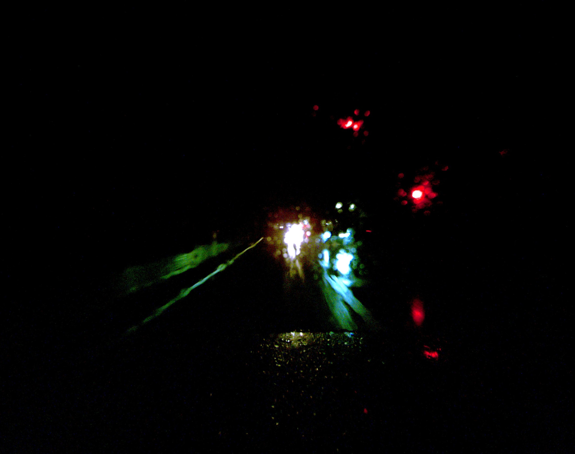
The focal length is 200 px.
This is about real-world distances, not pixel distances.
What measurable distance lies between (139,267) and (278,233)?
109ft

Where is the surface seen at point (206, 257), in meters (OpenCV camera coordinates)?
(-3.29, 1.14, 8.06)

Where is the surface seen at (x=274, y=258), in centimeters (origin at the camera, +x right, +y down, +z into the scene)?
(-69, 148, 1028)

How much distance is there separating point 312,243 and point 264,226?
16.6m

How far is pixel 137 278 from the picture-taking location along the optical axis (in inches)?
169

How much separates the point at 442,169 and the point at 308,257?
319 inches

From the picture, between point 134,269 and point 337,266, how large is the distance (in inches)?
256

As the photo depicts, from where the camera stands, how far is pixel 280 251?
1265 centimetres

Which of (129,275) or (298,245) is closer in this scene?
(129,275)

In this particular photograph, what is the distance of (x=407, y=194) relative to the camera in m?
34.5

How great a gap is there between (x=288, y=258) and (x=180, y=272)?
5260 millimetres

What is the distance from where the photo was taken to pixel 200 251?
7739 mm

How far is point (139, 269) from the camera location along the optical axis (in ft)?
14.4

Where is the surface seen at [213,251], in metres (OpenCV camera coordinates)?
(-3.26, 0.96, 8.74)

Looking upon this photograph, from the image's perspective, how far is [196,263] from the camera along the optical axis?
7178mm

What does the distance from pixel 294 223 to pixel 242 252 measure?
1430 inches

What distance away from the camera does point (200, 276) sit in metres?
6.46

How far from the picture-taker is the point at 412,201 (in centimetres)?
1051

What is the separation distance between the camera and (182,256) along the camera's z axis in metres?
6.26
